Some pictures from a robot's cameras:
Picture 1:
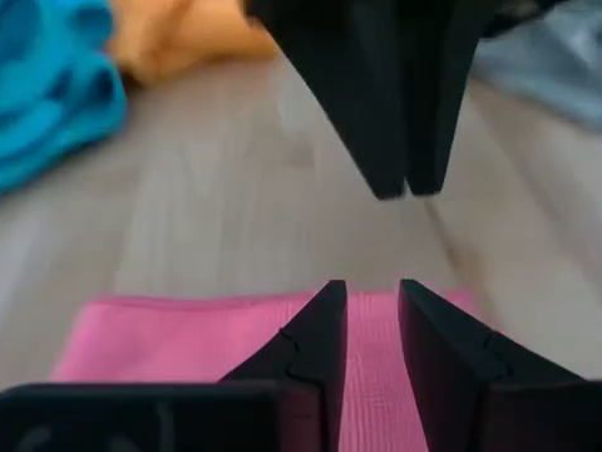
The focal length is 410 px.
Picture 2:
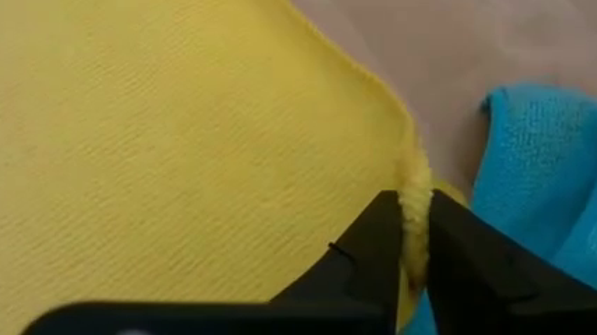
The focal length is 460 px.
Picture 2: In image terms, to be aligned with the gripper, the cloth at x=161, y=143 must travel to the right.
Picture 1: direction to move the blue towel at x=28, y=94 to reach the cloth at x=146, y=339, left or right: right
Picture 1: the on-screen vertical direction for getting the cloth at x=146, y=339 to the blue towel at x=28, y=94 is up
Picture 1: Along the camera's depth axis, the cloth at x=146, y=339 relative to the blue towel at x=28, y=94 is closer.
